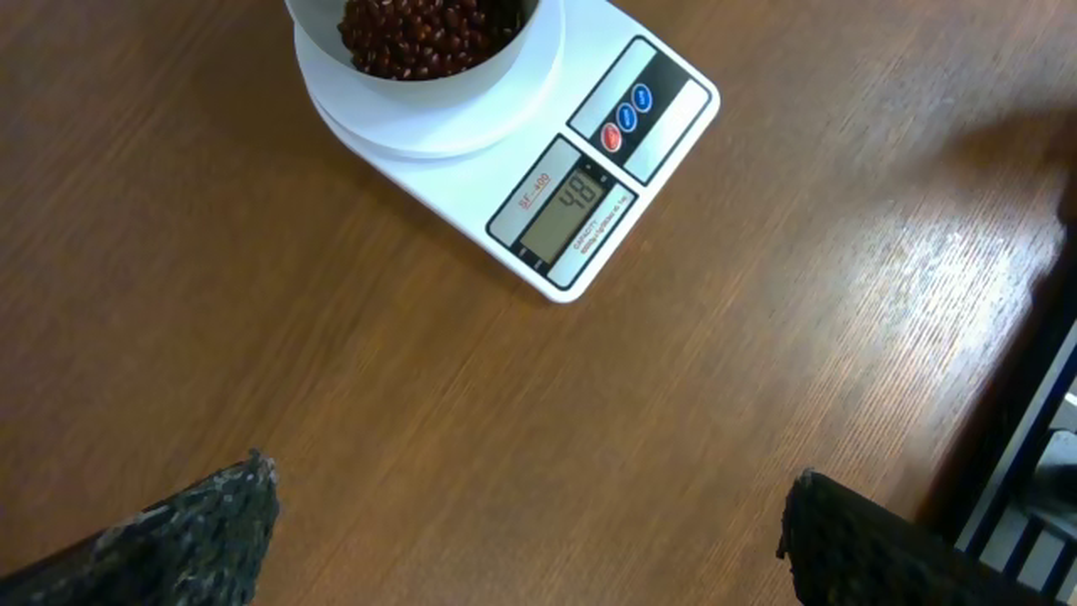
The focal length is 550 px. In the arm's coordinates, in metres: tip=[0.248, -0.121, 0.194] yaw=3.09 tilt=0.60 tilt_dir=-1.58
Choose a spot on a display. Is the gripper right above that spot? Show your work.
Display: at (569, 207)
Going straight down, the gripper lands at: (547, 420)
Error right in the picture ≈ 0.011 m
Error up in the picture ≈ 0.114 m
Picture right, in the arm's axes = (cos(yaw), sin(yaw)) = (cos(3.09), sin(3.09)) = (-0.999, 0.052)
Picture up, in the arm's axes = (-sin(yaw), cos(yaw)) = (-0.052, -0.999)
Move = error right · picture right + error up · picture up = 0.011 · (-0.999, 0.052) + 0.114 · (-0.052, -0.999) = (-0.017, -0.113) m
Goal = tip + move = (0.248, -0.121) + (-0.017, -0.113) = (0.231, -0.234) m
Distance to move = √((-0.017)² + (-0.113)²) = 0.114 m
Lined up (within 0.02 m)? 0.114 ≥ 0.02, so no
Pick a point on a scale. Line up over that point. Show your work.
Scale: at (535, 154)
Going straight down, the gripper lands at: (547, 420)
Error right in the picture ≈ -0.007 m
Error up in the picture ≈ 0.143 m
Picture right, in the arm's axes = (cos(yaw), sin(yaw)) = (cos(3.09), sin(3.09)) = (-0.999, 0.052)
Picture up, in the arm's axes = (-sin(yaw), cos(yaw)) = (-0.052, -0.999)
Move = error right · picture right + error up · picture up = -0.007 · (-0.999, 0.052) + 0.143 · (-0.052, -0.999) = (0.000, -0.143) m
Goal = tip + move = (0.248, -0.121) + (0.000, -0.143) = (0.248, -0.264) m
Distance to move = √(0.000² + (-0.143)²) = 0.143 m
Lined up to begin with (within 0.02 m)? 0.143 ≥ 0.02, so no
